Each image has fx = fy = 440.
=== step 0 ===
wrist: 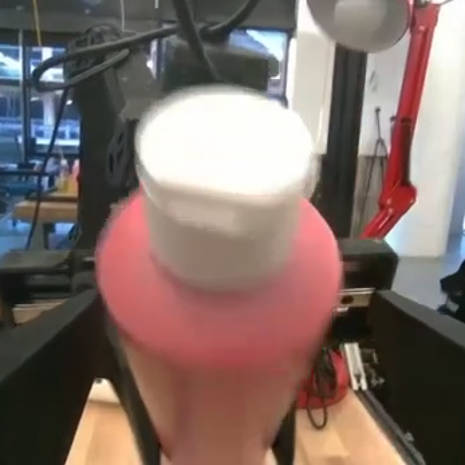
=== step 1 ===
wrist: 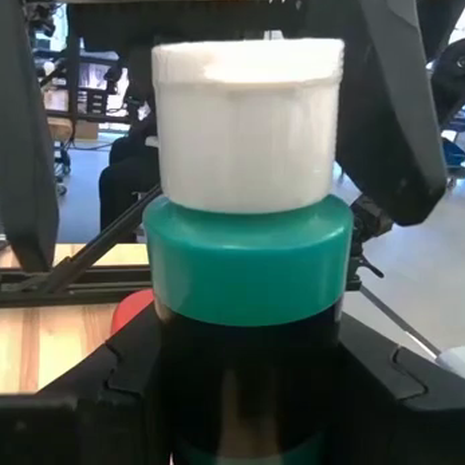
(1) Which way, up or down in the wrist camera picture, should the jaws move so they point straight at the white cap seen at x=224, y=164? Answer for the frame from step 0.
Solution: Go up to aim at the white cap seen at x=224, y=164.
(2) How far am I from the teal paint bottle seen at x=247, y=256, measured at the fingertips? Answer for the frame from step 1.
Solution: Close to 0.052 m.
